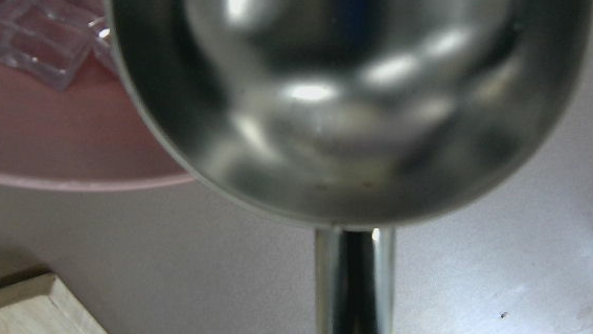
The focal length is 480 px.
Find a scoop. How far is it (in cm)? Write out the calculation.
Location: (351, 37)
Endpoints: (140, 109), (562, 109)
Size in the image = 562 - 140 = 422 px
True size ≈ 10.1 cm
Depth = focal length · true size / size in the image = 480 · 10.1 / 422 = 11.5 cm
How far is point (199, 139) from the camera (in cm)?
10.9
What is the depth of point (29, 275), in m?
0.27
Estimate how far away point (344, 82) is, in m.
0.12
